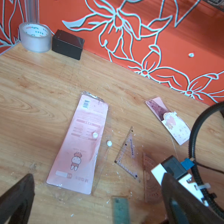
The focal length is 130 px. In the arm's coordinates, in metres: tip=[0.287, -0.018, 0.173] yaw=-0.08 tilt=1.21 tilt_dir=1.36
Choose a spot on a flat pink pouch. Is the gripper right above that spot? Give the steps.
Flat pink pouch: at (81, 143)
Where the gripper would land: (67, 204)
Offset right in the picture ≈ 0.015 m
Offset up in the picture ≈ 0.102 m
Picture right, in the arm's axes = (cos(yaw), sin(yaw)) = (cos(-0.08), sin(-0.08)) = (0.997, -0.080)
Picture up, in the arm's axes = (-sin(yaw), cos(yaw)) = (0.080, 0.997)
Move = offset right × picture right + offset up × picture up = 0.015 × (0.997, -0.080) + 0.102 × (0.080, 0.997) = (0.023, 0.100) m
Target = tip + move = (0.287, -0.018) + (0.023, 0.100) = (0.310, 0.082) m
Length of the move = √(0.023² + 0.100²) = 0.103 m
Lined up (within 0.02 m)? 0.103 ≥ 0.02, so no
